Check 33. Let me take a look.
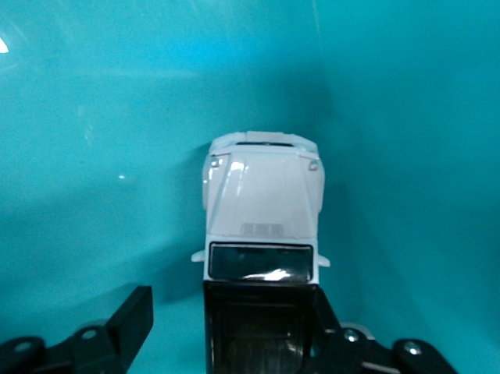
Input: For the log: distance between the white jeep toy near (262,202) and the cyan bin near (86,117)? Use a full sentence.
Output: The white jeep toy near (262,202) and the cyan bin near (86,117) are 3.3 in apart.
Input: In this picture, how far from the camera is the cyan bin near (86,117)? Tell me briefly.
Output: The cyan bin near (86,117) sits 5.1 in from the camera.
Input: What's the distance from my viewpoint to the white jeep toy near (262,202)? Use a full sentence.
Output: From the viewpoint of this photo, the white jeep toy near (262,202) is 4.8 in away.
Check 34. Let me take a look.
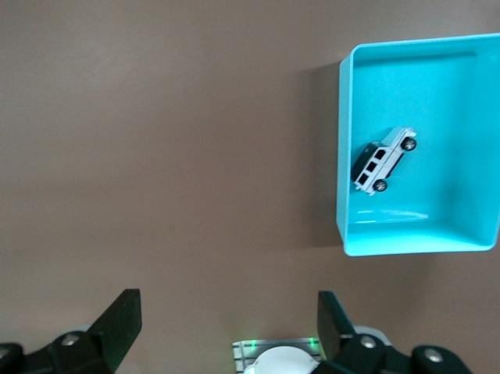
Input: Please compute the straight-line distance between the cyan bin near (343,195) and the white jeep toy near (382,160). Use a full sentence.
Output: The cyan bin near (343,195) and the white jeep toy near (382,160) are 3.4 in apart.
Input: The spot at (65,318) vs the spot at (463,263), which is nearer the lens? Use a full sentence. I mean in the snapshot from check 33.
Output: Comparing the spot at (65,318) with the spot at (463,263), the nearer to the camera is the spot at (463,263).
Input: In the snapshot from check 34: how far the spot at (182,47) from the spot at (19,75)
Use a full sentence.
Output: The Euclidean distance from the spot at (182,47) to the spot at (19,75) measures 11.5 in.
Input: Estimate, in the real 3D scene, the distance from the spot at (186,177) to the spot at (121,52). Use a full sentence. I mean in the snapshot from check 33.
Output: The actual distance between the spot at (186,177) and the spot at (121,52) is close to 2.4 in.
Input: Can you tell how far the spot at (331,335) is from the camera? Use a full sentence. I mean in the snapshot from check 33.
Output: The camera sees the spot at (331,335) at a depth of 4.5 in.
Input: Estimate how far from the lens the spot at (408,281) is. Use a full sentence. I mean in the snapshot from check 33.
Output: Measured from the camera, the spot at (408,281) is 6.0 in away.
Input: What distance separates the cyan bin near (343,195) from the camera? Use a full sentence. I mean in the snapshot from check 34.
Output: Along the camera's viewing axis, the cyan bin near (343,195) is 20.3 in out.
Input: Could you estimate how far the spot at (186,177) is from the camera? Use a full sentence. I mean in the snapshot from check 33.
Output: The camera is separated from the spot at (186,177) by 5.9 in.
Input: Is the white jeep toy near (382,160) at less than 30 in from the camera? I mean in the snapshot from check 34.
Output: yes
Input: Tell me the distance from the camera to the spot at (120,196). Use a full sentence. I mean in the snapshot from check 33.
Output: The distance between the lens and the spot at (120,196) is 5.7 in.
